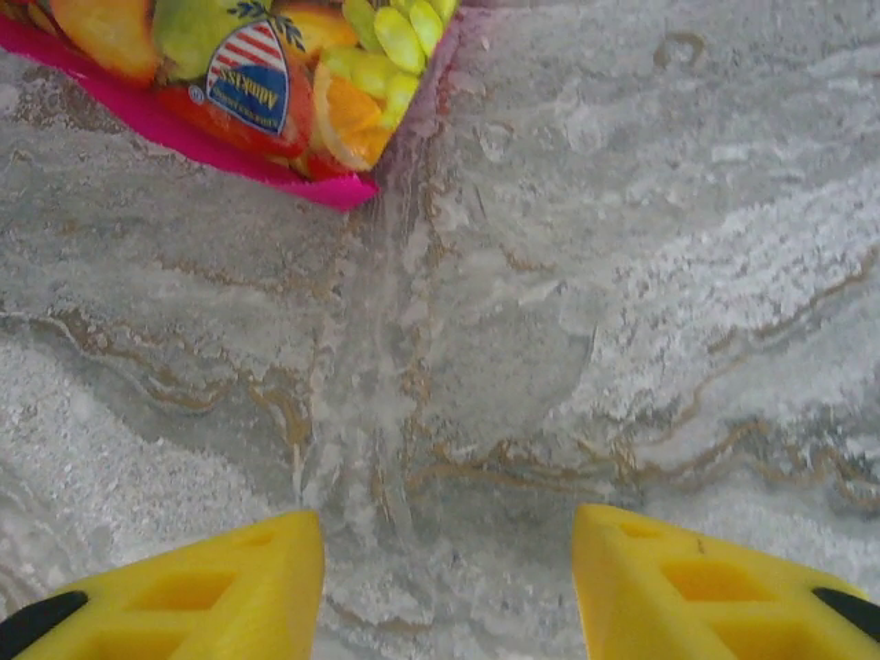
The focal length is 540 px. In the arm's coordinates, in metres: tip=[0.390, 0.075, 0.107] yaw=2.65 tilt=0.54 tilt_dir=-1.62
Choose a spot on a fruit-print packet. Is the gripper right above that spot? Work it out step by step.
Fruit-print packet: pixel (289, 95)
Going straight down, the gripper lands at: (512, 445)
Error right in the picture ≈ -0.055 m
Error up in the picture ≈ 0.105 m
Picture right, in the arm's axes = (cos(yaw), sin(yaw)) = (cos(2.65), sin(2.65)) = (-0.882, 0.472)
Picture up, in the arm's axes = (-sin(yaw), cos(yaw)) = (-0.472, -0.882)
Move = error right * picture right + error up * picture up = -0.055 * (-0.882, 0.472) + 0.105 * (-0.472, -0.882) = (-0.001, -0.119) m
Target = tip + move = (0.390, 0.075) + (-0.001, -0.119) = (0.389, -0.044) m
Distance to move = sqrt((-0.001)^2 + (-0.119)^2) = 0.119 m
Lined up (within 0.02 m)? 0.119 >= 0.02, so no
